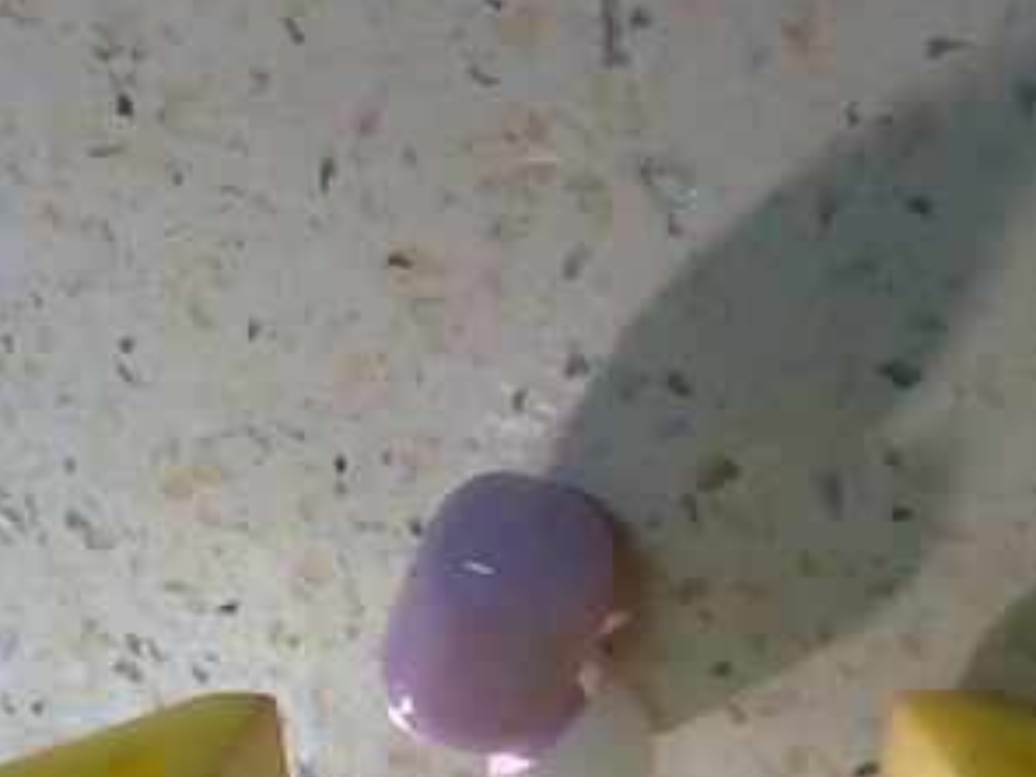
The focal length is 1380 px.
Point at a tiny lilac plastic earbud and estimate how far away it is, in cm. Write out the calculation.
Position in the image: (505, 607)
Opposite edges: (386, 683), (599, 642)
Size in pixels = √((599 − 386)² + (683 − 642)²) = 217 px
True size ≈ 1.5 cm
Distance from the camera = focal length × true size ÷ size in pixels = 1380 × 1.5 ÷ 217 = 9.5 cm
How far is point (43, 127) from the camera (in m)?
0.12
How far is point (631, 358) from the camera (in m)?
0.10
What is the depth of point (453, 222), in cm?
10.1
